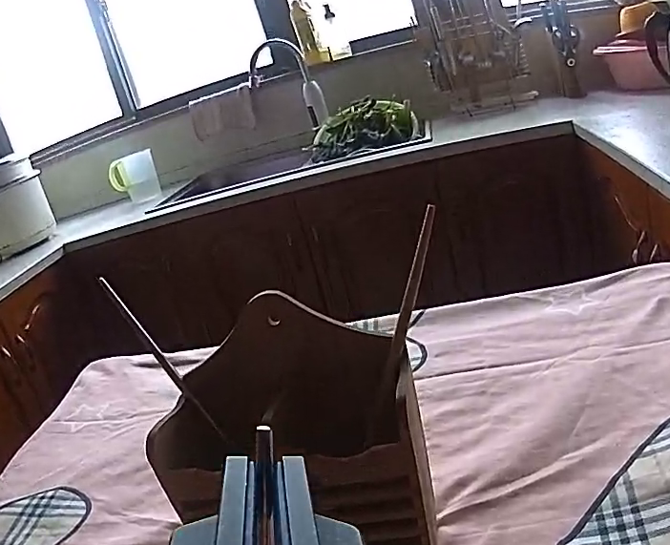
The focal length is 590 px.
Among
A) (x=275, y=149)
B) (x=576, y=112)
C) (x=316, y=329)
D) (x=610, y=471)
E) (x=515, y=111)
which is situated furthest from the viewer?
(x=275, y=149)

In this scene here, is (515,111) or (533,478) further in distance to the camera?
(515,111)

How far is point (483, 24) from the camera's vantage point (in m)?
1.579

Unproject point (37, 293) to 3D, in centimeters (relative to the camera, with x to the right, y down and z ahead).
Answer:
(-81.0, 4.8, 146.5)

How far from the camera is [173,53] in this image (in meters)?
2.112

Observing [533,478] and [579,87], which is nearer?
[533,478]

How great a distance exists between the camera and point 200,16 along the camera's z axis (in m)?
2.044

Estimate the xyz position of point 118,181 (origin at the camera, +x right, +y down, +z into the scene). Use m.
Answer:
(-0.702, -0.308, 1.830)

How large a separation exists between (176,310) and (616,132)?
47.95 inches

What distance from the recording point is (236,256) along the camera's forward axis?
1.528m

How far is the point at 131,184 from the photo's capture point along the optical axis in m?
1.829

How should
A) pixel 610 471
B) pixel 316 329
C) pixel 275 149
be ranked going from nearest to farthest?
pixel 316 329, pixel 610 471, pixel 275 149

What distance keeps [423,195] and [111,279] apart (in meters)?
0.900

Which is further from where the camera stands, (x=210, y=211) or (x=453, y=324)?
(x=210, y=211)

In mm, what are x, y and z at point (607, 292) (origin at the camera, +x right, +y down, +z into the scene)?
(300, 17, 597)

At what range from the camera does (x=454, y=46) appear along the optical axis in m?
1.599

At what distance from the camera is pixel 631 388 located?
1.454ft

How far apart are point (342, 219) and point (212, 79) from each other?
1.018 meters

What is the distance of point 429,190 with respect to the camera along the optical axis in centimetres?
139.3

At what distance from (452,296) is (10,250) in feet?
4.327

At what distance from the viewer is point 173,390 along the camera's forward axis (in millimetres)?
648

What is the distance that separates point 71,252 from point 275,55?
3.055 feet

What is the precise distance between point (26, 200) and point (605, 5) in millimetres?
1975
